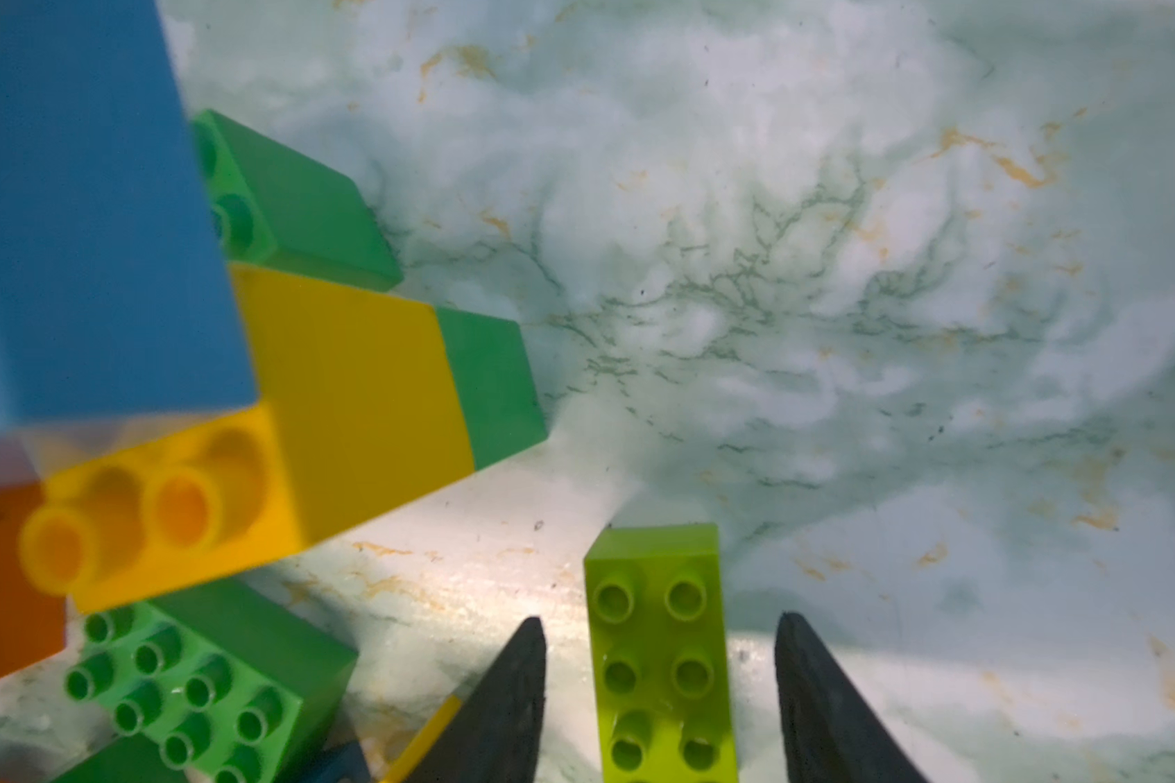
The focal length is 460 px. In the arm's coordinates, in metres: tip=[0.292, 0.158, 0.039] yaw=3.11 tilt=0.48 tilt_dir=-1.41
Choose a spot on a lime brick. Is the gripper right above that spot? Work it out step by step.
Lime brick: pixel (658, 691)
Spot straight below the gripper: (651, 643)
Offset right in the image: about 0.001 m
Offset up in the image: about -0.006 m
Image right, in the arm's axes = (cos(yaw), sin(yaw)) = (cos(3.11), sin(3.11)) = (-1.000, 0.032)
Image up, in the arm's axes = (-sin(yaw), cos(yaw)) = (-0.032, -1.000)
Move = offset right * image right + offset up * image up = 0.001 * (-1.000, 0.032) + (-0.006) * (-0.032, -1.000) = (-0.001, 0.006) m
Target = tip + move = (0.292, 0.158) + (-0.001, 0.006) = (0.291, 0.164) m
Distance to move = sqrt((-0.001)^2 + 0.006^2) = 0.006 m
Lined up (within 0.02 m)? 0.006 < 0.02, so yes
